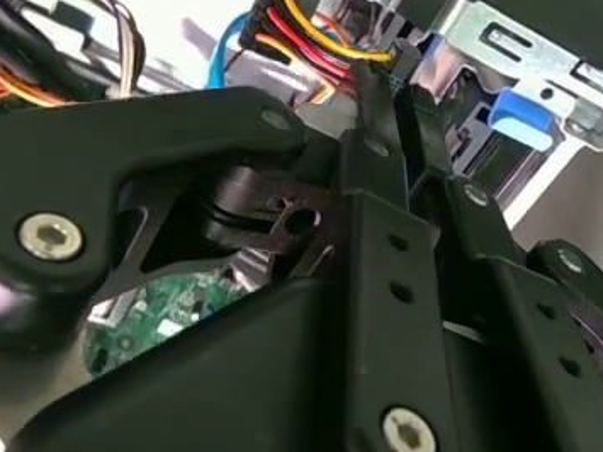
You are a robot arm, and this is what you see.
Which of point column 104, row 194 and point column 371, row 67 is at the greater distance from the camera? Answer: point column 371, row 67
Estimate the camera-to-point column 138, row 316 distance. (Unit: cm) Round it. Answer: 41 cm
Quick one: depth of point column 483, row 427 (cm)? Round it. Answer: 8 cm
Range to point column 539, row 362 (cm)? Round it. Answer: 8 cm
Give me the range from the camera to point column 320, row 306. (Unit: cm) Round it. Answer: 9 cm
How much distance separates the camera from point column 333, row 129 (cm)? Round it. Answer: 13 cm
